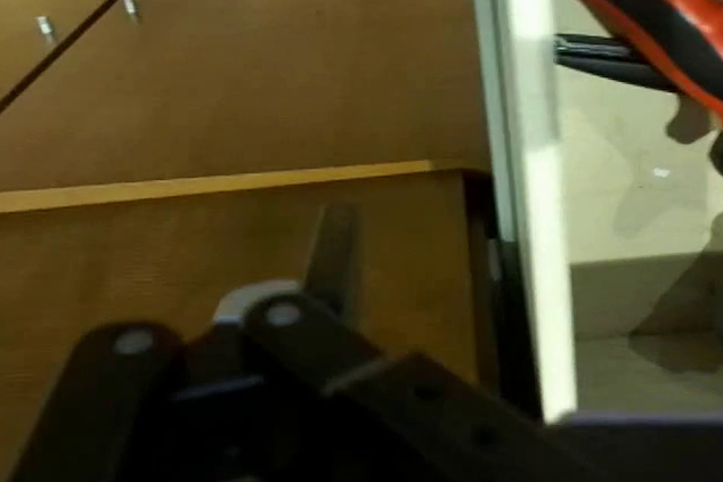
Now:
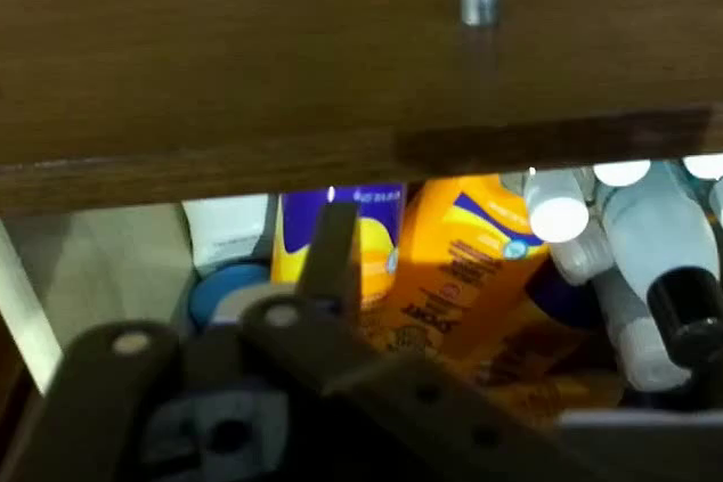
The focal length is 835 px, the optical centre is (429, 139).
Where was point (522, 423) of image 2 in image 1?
on the gripper
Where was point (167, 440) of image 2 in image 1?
on the gripper
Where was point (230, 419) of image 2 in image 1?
on the gripper
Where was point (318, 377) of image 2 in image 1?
on the gripper
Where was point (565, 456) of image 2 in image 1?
on the gripper
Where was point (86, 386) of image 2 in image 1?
on the gripper
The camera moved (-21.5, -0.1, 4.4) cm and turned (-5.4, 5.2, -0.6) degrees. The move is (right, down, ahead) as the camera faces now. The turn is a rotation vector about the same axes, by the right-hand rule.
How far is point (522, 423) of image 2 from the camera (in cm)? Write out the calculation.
Match in image 1: it moves with the camera, so can't triangulate
Depth by eye ≈ 8.8 cm
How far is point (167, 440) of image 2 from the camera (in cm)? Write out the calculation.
Match in image 1: it moves with the camera, so can't triangulate
Depth by eye ≈ 10.7 cm
